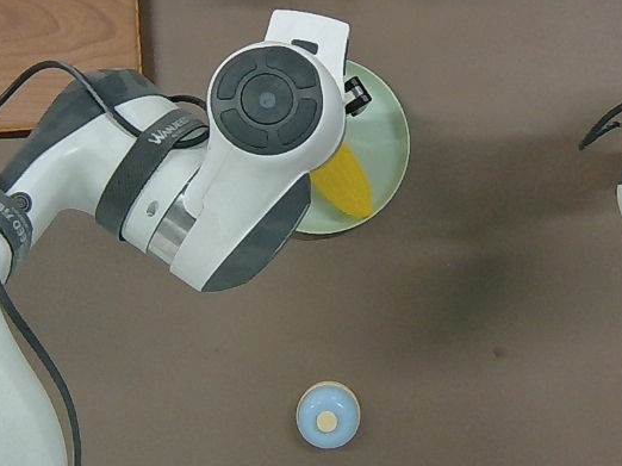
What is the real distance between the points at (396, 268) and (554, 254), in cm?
16.5
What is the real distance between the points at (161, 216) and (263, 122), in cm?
9.9
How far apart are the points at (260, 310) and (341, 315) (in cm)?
8.4
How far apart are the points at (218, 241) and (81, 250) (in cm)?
37.6
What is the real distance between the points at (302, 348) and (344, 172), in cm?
18.9
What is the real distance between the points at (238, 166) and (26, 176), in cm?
12.8
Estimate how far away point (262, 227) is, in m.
0.535
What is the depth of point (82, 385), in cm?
83.6
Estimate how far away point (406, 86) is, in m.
0.859
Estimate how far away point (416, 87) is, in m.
0.858
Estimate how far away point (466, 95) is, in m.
0.858
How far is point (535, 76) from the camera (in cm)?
85.9
